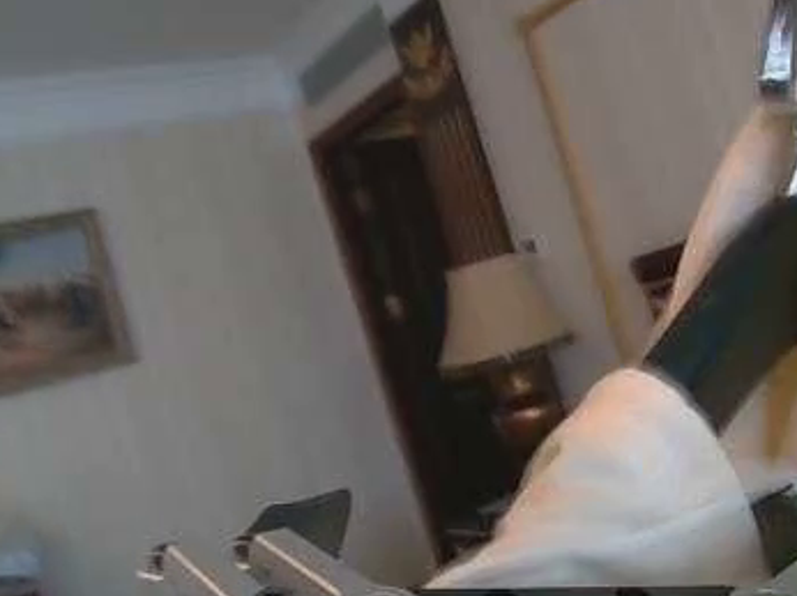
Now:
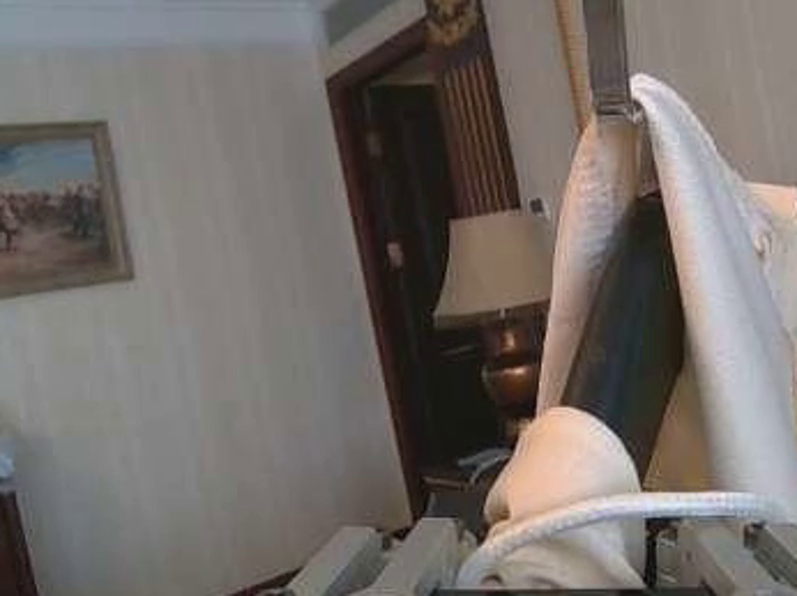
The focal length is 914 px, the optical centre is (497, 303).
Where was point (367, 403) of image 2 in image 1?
[381, 459]
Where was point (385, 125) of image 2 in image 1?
[371, 181]
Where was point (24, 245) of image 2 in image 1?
[25, 339]
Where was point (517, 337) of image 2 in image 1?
[526, 379]
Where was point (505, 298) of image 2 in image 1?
[508, 342]
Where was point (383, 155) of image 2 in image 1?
[372, 210]
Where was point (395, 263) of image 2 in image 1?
[394, 316]
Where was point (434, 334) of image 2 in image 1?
[441, 384]
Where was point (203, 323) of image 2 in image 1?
[211, 397]
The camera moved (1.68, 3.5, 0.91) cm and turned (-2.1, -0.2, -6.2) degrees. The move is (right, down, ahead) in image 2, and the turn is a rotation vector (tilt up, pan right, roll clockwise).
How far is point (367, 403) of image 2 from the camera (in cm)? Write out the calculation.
Match in image 1: (381, 459)
Lens distortion: small
Corrected for the turn = (381, 459) rotated by (2.1, 0.2, 6.2) degrees = (371, 412)
Shift in y = 412 − 403 = 9 px, too small to triangulate
Depth by eye ≈ 381.8 cm
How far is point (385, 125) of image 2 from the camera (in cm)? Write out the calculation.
Match in image 1: (371, 181)
Lens distortion: small
Corrected for the turn = (371, 181) rotated by (2.1, 0.2, 6.2) degrees = (389, 134)
Shift in y = 134 − 125 = 9 px, too small to triangulate
Depth by eye ≈ 378.9 cm
